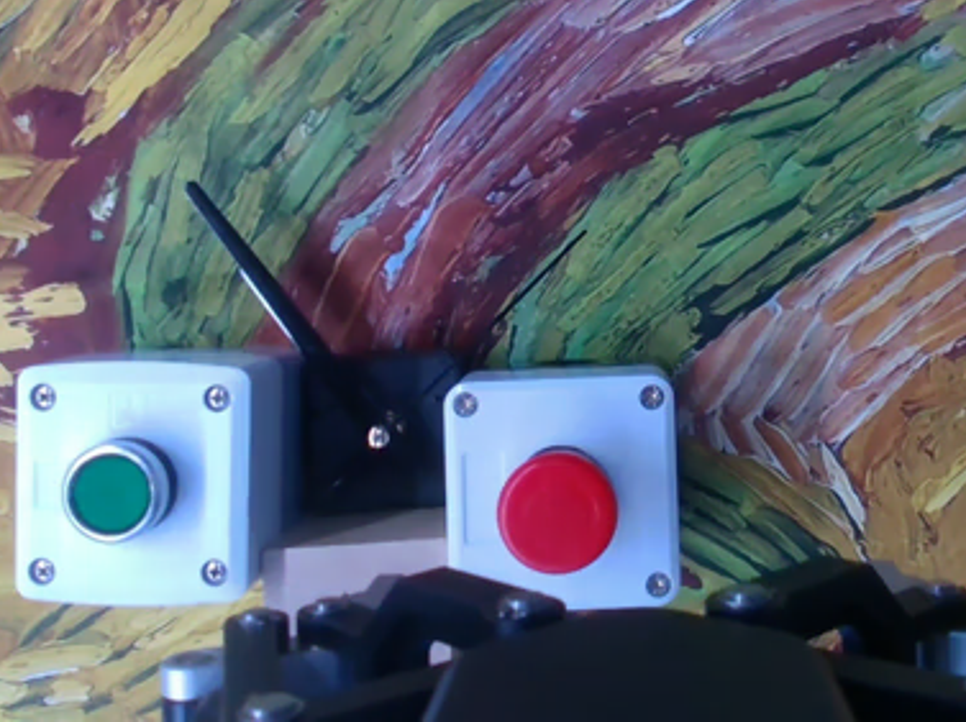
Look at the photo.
Would pushing the red button seen at x=559, y=508 to the left, as seen from the camera, move it toward the green button seen at x=111, y=490?
yes

If the arm picks up the green button seen at x=111, y=490 and sets it down on the red button seen at x=559, y=508, is its sideways motion in the image leftward?
no

